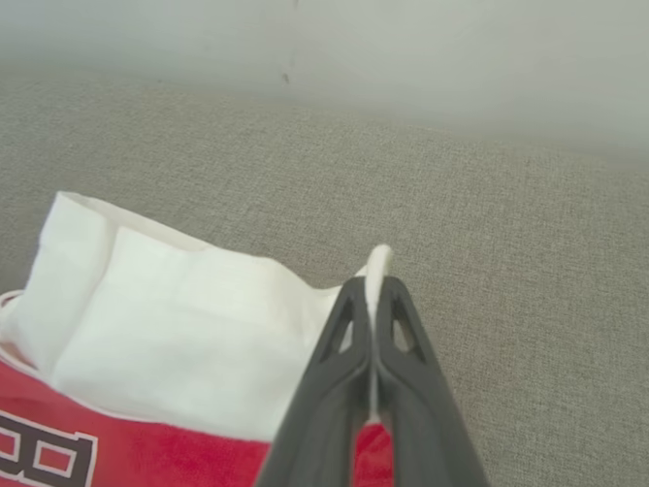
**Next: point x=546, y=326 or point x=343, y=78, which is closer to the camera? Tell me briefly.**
Point x=546, y=326 is closer to the camera.

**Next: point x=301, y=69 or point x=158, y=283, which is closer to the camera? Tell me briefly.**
Point x=158, y=283 is closer to the camera.

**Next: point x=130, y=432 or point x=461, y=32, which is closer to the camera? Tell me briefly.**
Point x=130, y=432 is closer to the camera.

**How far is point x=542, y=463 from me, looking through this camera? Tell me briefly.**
That's 0.184 metres.

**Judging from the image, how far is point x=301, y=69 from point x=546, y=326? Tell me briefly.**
I'd say 0.375 metres.

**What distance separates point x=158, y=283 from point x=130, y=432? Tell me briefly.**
My estimate is 0.120 metres.

